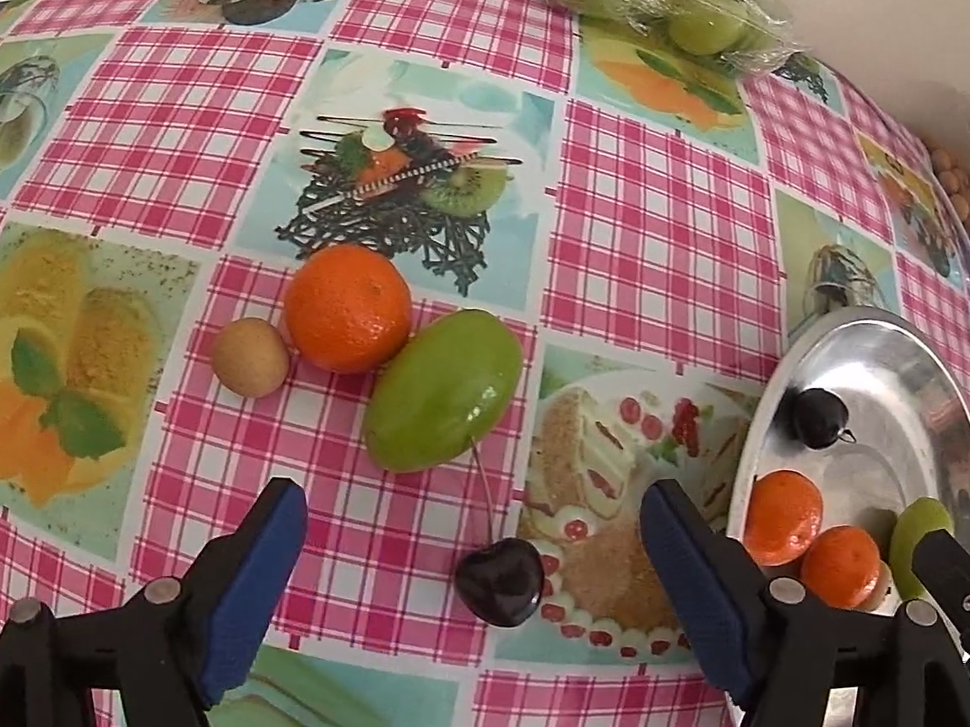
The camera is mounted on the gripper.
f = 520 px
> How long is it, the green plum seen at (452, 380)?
Looks like 5.6 centimetres.
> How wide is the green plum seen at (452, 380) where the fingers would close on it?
roughly 3.4 centimetres
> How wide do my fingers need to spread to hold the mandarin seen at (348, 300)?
It's about 3.9 centimetres across.
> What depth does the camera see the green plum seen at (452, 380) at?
Somewhere near 14.6 centimetres.
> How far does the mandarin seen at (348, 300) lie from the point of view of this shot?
The camera is 14.6 centimetres from the mandarin seen at (348, 300).
